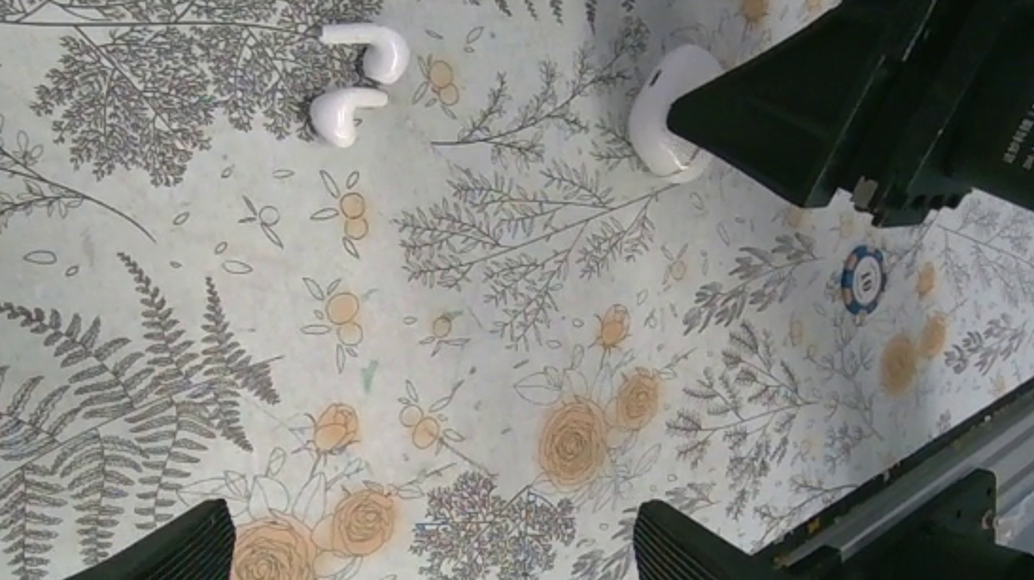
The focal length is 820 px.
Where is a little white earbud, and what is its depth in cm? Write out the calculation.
Location: (388, 53)
Edges: (344, 25), (405, 72)
Span in the image = √((405 − 344)² + (72 − 25)²) = 77 px
Actual span ≈ 2.5 cm
Depth = focal length × actual span ÷ span in the image = 820 × 2.5 ÷ 77 = 26.6 cm
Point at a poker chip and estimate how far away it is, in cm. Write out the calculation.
Location: (866, 261)
Edges: (861, 246), (861, 320)
Span in the image = 320 − 246 = 74 px
Actual span ≈ 4.2 cm
Depth = focal length × actual span ÷ span in the image = 820 × 4.2 ÷ 74 = 46.5 cm
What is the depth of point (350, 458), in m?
0.307
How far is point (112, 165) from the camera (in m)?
0.247
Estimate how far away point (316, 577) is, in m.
0.307
